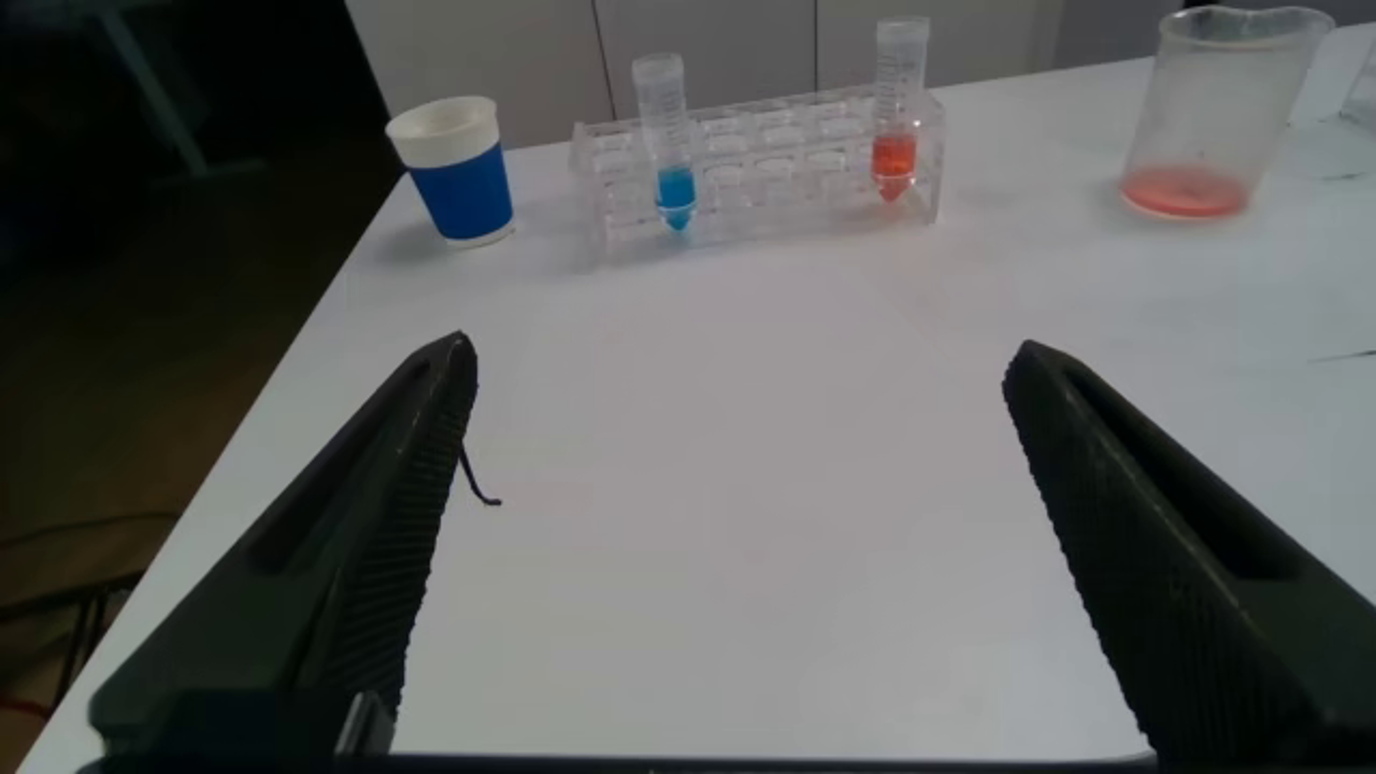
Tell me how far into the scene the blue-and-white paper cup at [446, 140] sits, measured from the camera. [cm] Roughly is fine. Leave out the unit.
47
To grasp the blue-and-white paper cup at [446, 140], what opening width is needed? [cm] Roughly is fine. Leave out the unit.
6
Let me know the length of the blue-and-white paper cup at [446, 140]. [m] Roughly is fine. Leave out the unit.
0.11
